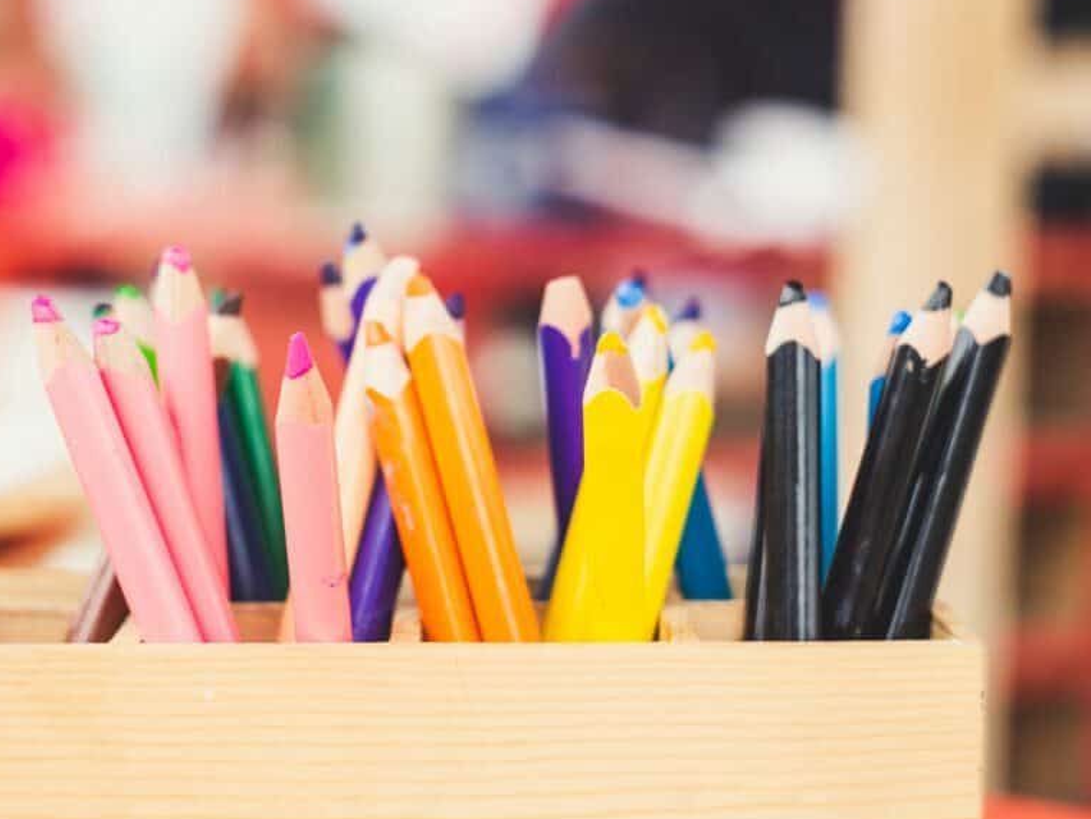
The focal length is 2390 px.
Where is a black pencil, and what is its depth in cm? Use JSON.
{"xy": [944, 468], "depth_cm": 42.8}
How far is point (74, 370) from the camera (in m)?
0.417
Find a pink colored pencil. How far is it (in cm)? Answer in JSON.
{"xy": [192, 392], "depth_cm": 44.3}
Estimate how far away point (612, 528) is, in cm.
42.3
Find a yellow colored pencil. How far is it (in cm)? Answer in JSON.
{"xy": [605, 513], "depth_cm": 42.2}
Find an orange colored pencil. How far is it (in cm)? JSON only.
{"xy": [467, 467], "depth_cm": 43.0}
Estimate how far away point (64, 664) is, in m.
0.422
